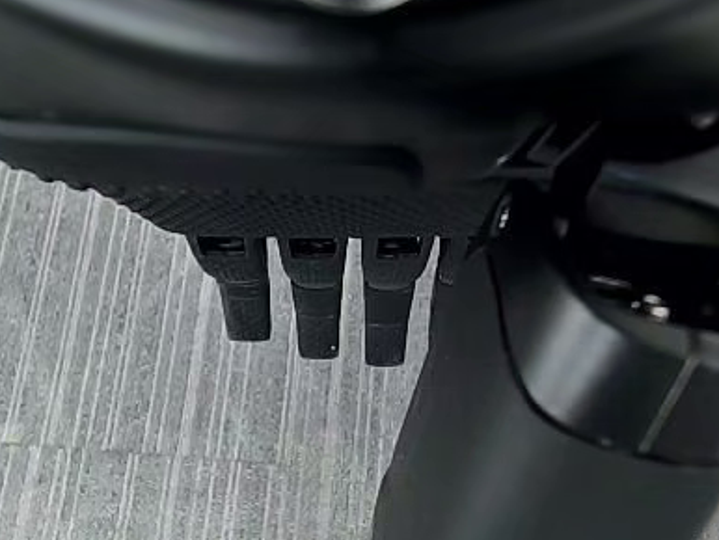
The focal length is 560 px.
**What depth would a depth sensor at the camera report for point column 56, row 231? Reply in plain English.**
Around 661mm.

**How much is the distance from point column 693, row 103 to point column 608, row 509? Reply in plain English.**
About 42mm, straight-line.

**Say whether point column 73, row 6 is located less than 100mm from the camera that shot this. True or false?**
true

